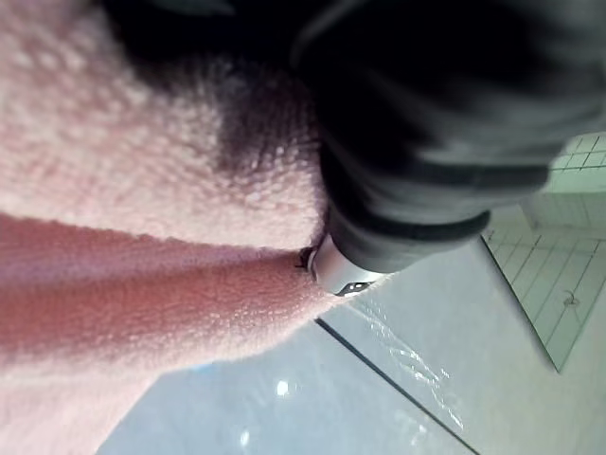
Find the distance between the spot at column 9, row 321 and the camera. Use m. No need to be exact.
0.10
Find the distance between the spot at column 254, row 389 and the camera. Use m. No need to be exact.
0.25
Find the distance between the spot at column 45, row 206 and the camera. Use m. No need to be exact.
0.08
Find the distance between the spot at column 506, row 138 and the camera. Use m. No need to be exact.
0.05
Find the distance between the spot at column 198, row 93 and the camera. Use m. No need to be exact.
0.07
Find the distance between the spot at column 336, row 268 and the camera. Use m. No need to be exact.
0.09
